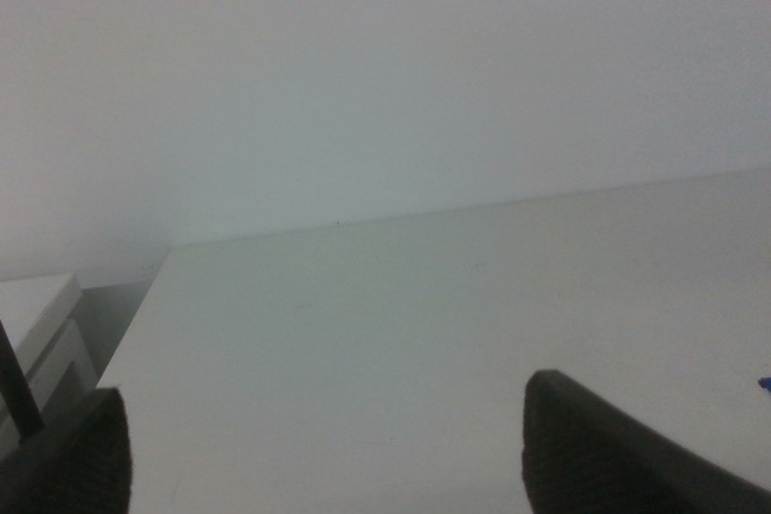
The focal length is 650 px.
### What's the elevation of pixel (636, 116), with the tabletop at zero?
approximately 6.8 centimeters

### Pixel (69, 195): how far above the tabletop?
approximately 7.1 centimeters

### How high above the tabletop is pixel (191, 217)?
approximately 3.1 centimeters

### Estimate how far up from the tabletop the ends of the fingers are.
approximately 16.8 centimeters

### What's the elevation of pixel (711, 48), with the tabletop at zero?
approximately 11.9 centimeters

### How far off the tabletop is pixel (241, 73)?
approximately 16.1 centimeters

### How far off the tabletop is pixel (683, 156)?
approximately 2.4 centimeters

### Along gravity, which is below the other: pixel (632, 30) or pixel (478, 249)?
pixel (478, 249)

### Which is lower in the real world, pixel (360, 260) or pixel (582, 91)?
pixel (360, 260)

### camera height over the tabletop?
approximately 24.7 centimeters

